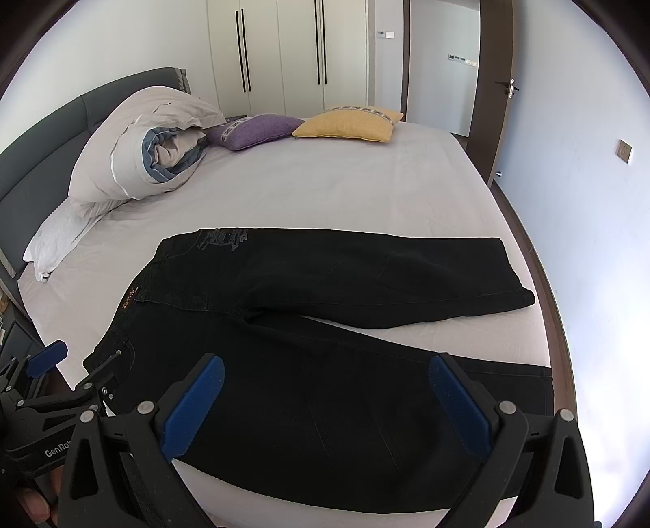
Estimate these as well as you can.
pixel (531, 290) z distance from camera = 34.3 centimetres
viewer distance to pixel (126, 347) = 29.2 centimetres
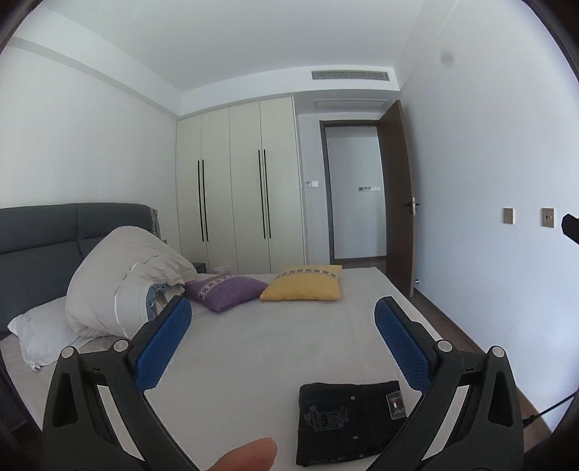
pixel (468, 293) z distance from camera = 130.2 centimetres
viewer distance to pixel (152, 170) = 183.3 centimetres
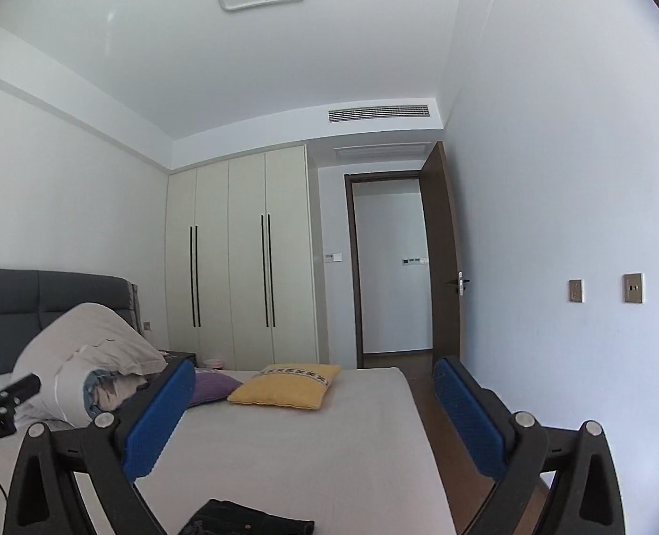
pixel (247, 335) z distance from camera = 228.5 centimetres
viewer distance to pixel (130, 101) = 159.4 centimetres
